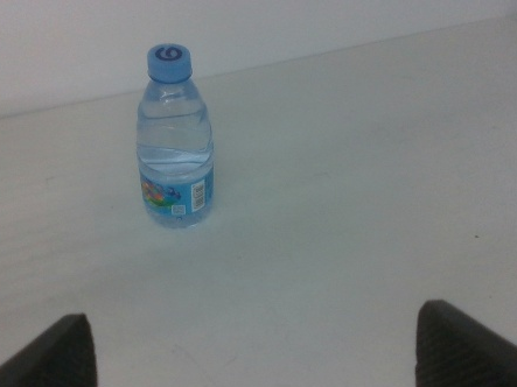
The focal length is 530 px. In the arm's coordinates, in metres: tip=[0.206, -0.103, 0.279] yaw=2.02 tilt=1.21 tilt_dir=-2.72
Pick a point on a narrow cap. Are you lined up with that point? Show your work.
Narrow cap: at (168, 55)
Going straight down, the gripper lands: below the picture
Offset right in the picture ≈ -0.050 m
Offset up in the picture ≈ 0.305 m
Picture right, in the arm's axes = (cos(yaw), sin(yaw)) = (cos(2.02), sin(2.02)) = (-0.434, 0.901)
Picture up, in the arm's axes = (-sin(yaw), cos(yaw)) = (-0.901, -0.434)
Move = offset right × picture right + offset up × picture up = -0.050 × (-0.434, 0.901) + 0.305 × (-0.901, -0.434) = (-0.253, -0.177) m
Target = tip + move = (0.206, -0.103) + (-0.253, -0.177) = (-0.047, -0.280) m
Distance to move = √((-0.253)² + (-0.177)²) = 0.309 m
Lined up (within 0.02 m)? 0.309 ≥ 0.02, so no
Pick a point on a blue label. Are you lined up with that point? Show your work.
Blue label: at (176, 196)
Going straight down, the gripper lands: below the picture
Offset right in the picture ≈ -0.049 m
Offset up in the picture ≈ 0.277 m
Picture right, in the arm's axes = (cos(yaw), sin(yaw)) = (cos(2.02), sin(2.02)) = (-0.434, 0.901)
Picture up, in the arm's axes = (-sin(yaw), cos(yaw)) = (-0.901, -0.434)
Move = offset right × picture right + offset up × picture up = -0.049 × (-0.434, 0.901) + 0.277 × (-0.901, -0.434) = (-0.228, -0.164) m
Target = tip + move = (0.206, -0.103) + (-0.228, -0.164) = (-0.022, -0.267) m
Distance to move = √((-0.228)² + (-0.164)²) = 0.281 m
Lined up (within 0.02 m)? 0.281 ≥ 0.02, so no
